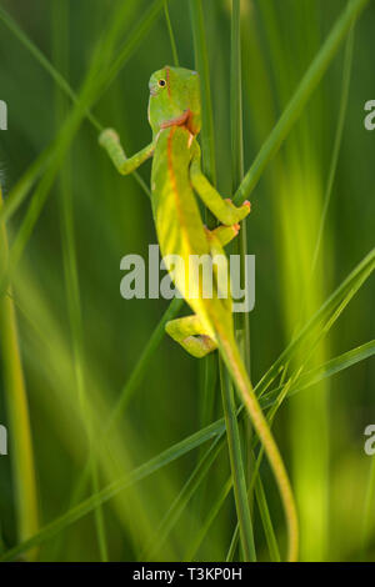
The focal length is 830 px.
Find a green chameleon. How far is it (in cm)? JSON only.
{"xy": [198, 239], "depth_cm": 27.2}
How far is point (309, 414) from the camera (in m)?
0.33
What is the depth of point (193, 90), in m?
0.29
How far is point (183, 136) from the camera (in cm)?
29.4
